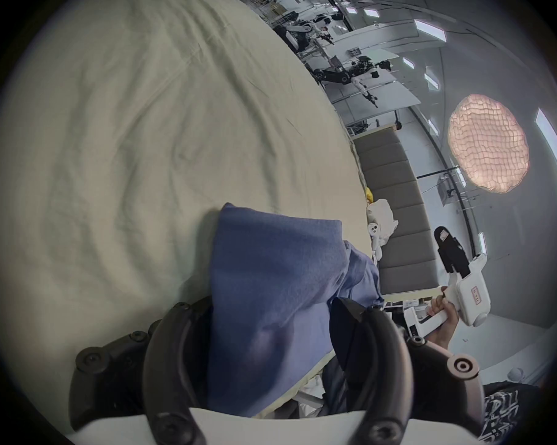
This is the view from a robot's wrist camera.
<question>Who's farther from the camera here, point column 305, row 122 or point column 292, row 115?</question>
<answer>point column 305, row 122</answer>
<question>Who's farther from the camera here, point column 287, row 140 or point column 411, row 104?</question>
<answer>point column 411, row 104</answer>
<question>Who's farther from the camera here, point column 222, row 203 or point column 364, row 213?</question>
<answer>point column 364, row 213</answer>
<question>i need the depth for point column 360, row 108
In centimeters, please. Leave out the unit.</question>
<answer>237.0</answer>
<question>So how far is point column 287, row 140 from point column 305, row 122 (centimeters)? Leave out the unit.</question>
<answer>13.4</answer>
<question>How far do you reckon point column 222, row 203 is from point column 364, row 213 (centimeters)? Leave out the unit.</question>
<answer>71.9</answer>
